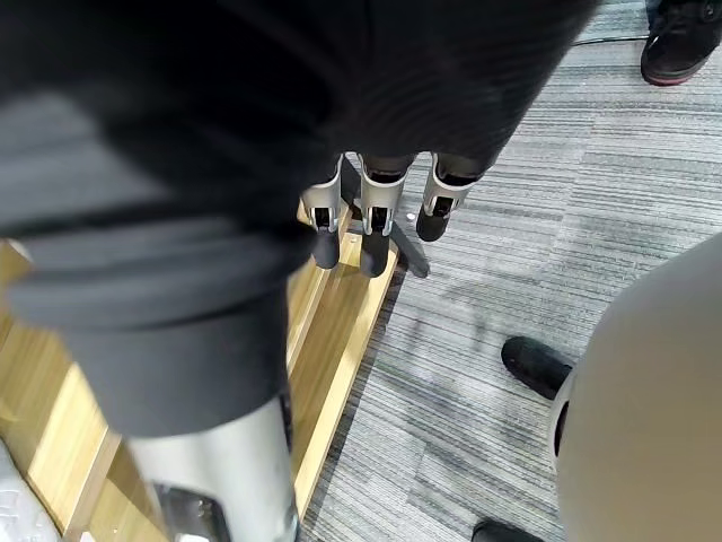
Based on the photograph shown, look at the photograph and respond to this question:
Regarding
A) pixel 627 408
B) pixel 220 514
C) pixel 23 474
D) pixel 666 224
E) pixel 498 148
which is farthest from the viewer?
pixel 666 224

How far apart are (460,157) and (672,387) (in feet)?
0.39

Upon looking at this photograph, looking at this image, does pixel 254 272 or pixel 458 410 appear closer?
pixel 254 272

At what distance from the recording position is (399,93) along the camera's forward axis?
0.06m

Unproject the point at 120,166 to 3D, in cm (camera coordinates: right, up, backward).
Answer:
(-2.6, 1.3, -3.8)

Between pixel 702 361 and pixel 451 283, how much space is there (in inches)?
19.46

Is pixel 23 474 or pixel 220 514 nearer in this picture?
pixel 220 514

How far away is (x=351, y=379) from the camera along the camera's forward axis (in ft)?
1.84

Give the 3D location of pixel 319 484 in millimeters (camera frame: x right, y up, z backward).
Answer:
(-58, -366, -627)

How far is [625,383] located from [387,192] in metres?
0.13

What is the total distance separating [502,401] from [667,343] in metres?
0.44

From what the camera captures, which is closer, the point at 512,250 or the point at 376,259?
the point at 376,259

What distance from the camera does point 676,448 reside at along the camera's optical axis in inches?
4.63

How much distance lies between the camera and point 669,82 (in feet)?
1.71

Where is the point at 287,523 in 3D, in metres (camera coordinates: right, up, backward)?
(-0.013, -0.047, -0.068)

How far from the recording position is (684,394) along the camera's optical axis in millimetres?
120

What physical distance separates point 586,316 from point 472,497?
0.32 meters

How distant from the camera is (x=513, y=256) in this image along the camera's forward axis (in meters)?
0.57

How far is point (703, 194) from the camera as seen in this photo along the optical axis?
1.559ft

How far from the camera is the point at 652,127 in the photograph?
0.52 meters

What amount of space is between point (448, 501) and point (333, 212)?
21.86 inches

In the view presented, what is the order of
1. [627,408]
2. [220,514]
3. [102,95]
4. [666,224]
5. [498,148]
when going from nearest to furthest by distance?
[102,95] → [220,514] → [498,148] → [627,408] → [666,224]

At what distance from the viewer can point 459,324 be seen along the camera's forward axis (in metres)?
0.58
